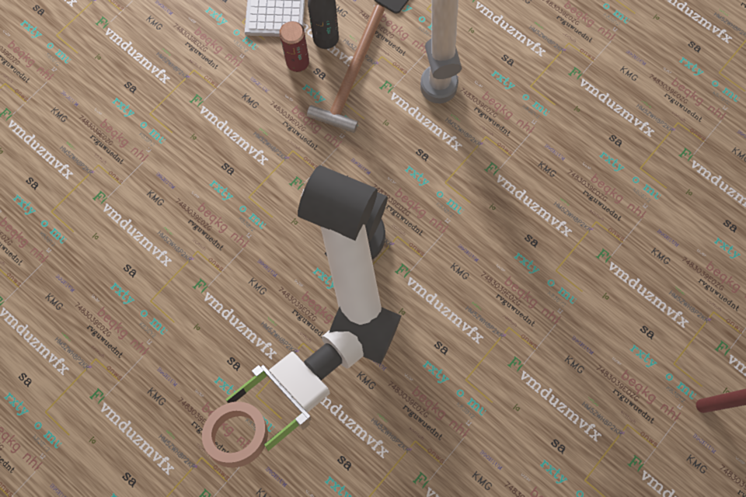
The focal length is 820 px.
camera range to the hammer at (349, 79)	1.81 meters
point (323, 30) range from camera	1.78 meters
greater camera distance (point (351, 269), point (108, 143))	point (108, 143)
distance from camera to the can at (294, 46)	1.73 meters
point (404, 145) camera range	1.79 meters
